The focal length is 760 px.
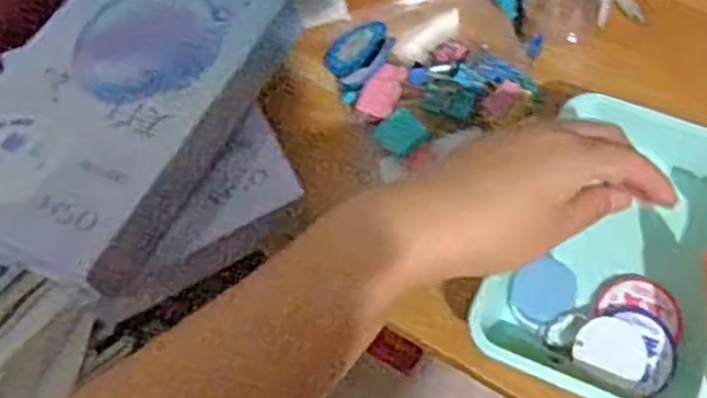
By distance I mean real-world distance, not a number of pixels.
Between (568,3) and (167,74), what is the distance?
0.889 ft

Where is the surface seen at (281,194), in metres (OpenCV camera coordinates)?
(-0.041, -0.004, 0.482)

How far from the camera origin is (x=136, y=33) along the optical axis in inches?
19.46

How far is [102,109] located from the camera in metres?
0.47

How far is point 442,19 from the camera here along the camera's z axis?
1.967ft

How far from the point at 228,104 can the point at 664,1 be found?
1.036ft

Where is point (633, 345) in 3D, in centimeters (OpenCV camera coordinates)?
(15.1, 8.0, 40.4)

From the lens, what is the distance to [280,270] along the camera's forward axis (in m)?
0.37

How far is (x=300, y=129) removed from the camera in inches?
21.62

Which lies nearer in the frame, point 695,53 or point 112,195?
point 112,195

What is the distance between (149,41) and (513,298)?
26.8 centimetres

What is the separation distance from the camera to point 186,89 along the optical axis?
471 mm

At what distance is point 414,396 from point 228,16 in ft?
1.00

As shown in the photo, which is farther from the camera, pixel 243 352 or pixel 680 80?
pixel 680 80

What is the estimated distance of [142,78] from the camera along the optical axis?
481mm

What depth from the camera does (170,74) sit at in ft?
1.57

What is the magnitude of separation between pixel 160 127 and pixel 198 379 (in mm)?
157

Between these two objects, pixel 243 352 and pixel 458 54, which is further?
pixel 458 54

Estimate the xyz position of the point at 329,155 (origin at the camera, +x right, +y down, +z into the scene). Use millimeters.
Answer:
(-15, -32, 557)

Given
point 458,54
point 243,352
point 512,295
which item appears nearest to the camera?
point 243,352

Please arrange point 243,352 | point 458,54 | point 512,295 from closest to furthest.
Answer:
1. point 243,352
2. point 512,295
3. point 458,54

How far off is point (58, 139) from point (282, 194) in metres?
0.12

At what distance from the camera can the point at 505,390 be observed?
0.43 m
